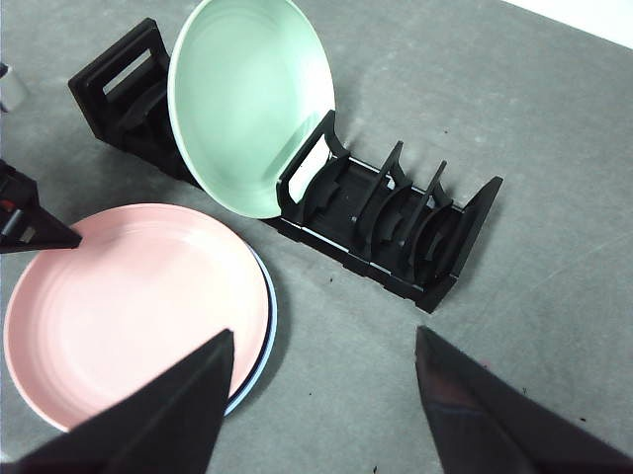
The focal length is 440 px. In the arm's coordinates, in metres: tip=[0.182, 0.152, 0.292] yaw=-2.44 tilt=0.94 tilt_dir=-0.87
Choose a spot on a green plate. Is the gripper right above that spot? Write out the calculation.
Green plate: pixel (248, 99)
Spot straight below the gripper: (321, 460)
Error right in the image ≈ -0.071 m
Error up in the image ≈ 0.293 m
Image right, in the arm's axes = (cos(yaw), sin(yaw)) = (cos(-2.44), sin(-2.44)) = (-0.764, -0.645)
Image up, in the arm's axes = (-sin(yaw), cos(yaw)) = (0.645, -0.764)
Move = error right · image right + error up · image up = -0.071 · (-0.764, -0.645) + 0.293 · (0.645, -0.764) = (0.243, -0.178) m
Goal = tip + move = (0.182, 0.152) + (0.243, -0.178) = (0.425, -0.026) m
Distance to move = √(0.243² + (-0.178)²) = 0.301 m
Lined up (within 0.02 m)? 0.301 ≥ 0.02, so no
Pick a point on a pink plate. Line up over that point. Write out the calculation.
Pink plate: pixel (130, 307)
Spot straight below the gripper: (321, 460)
Error right in the image ≈ -0.172 m
Error up in the image ≈ 0.119 m
Image right, in the arm's axes = (cos(yaw), sin(yaw)) = (cos(-2.44), sin(-2.44)) = (-0.764, -0.645)
Image up, in the arm's axes = (-sin(yaw), cos(yaw)) = (0.645, -0.764)
Move = error right · image right + error up · image up = -0.172 · (-0.764, -0.645) + 0.119 · (0.645, -0.764) = (0.208, 0.020) m
Goal = tip + move = (0.182, 0.152) + (0.208, 0.020) = (0.390, 0.172) m
Distance to move = √(0.208² + 0.020²) = 0.209 m
Lined up to begin with (within 0.02 m)? 0.209 ≥ 0.02, so no
